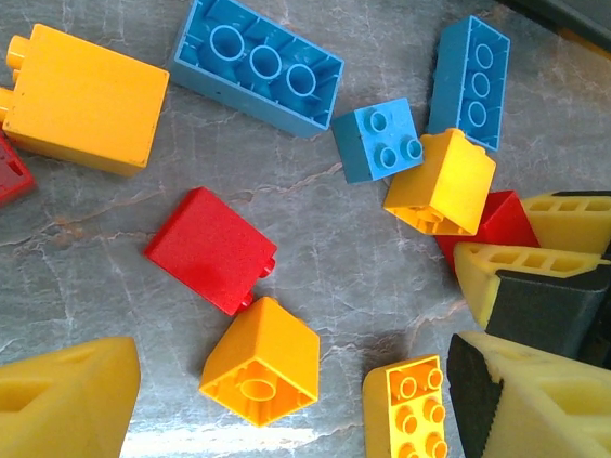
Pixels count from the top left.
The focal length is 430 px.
Between the orange-yellow brick @ 438,197 and the red block @ 205,246, which has the smaller pixel column number, counting from the image's left edge: the orange-yellow brick @ 438,197 or the red block @ 205,246? -> The red block
If a robot cleared objects in order of distance from the camera, farthest first, would the orange-yellow brick @ 438,197 be cleared before the large orange-yellow block @ 85,103? -> Yes
Sharing only one half of the picture, left or right, which half would mostly leave out the large orange-yellow block @ 85,103? -> Right
If a tool sweeps the large orange-yellow block @ 85,103 rightward in the camera image, does the large orange-yellow block @ 85,103 get closer to the red block @ 205,246? -> Yes
